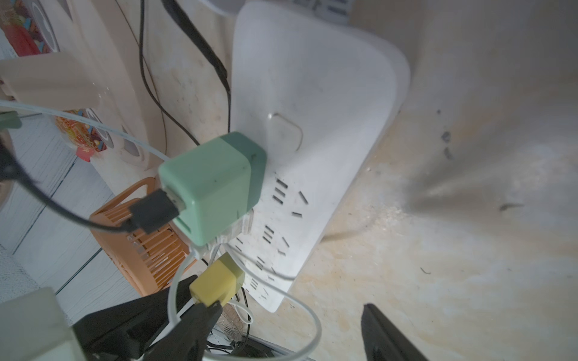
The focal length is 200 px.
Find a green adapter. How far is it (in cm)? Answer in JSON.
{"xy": [211, 181], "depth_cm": 8.6}
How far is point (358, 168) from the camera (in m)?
0.08
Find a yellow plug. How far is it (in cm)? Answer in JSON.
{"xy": [217, 283], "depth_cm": 17.3}
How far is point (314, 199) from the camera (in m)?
0.10
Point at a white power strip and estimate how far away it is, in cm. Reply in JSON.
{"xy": [322, 78], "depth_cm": 7.1}
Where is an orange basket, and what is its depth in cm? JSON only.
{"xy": [147, 257], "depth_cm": 26.0}
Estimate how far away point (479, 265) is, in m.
0.10
